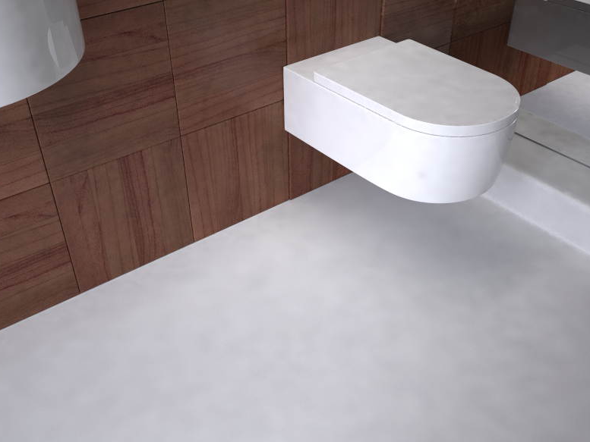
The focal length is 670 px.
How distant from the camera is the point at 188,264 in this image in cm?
170

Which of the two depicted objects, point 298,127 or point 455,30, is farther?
point 455,30

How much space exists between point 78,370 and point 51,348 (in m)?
0.10

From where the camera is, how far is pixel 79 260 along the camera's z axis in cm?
157

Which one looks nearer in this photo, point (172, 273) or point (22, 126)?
point (22, 126)

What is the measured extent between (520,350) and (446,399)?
23 cm

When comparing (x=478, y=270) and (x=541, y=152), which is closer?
(x=478, y=270)

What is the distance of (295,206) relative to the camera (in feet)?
6.24

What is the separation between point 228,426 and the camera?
1.31 meters

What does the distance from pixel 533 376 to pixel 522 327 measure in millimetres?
144

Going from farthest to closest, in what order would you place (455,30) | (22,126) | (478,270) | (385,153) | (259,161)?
(455,30) > (259,161) > (478,270) > (385,153) > (22,126)

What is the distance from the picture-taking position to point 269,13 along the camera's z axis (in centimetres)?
158

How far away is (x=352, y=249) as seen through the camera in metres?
1.74

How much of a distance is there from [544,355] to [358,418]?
1.46 ft

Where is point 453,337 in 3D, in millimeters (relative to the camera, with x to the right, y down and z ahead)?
(353, 260, 1490)

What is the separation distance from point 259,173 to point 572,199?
810mm

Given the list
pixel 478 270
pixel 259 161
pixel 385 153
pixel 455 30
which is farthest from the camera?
pixel 455 30

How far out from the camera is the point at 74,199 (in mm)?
1483

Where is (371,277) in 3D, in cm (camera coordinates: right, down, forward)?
(19, 14, 165)

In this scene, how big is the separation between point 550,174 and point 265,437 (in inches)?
41.2

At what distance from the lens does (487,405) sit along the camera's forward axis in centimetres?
134

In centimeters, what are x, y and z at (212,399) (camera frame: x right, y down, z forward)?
(-17, 36, 136)

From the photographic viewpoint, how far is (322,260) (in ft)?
5.61
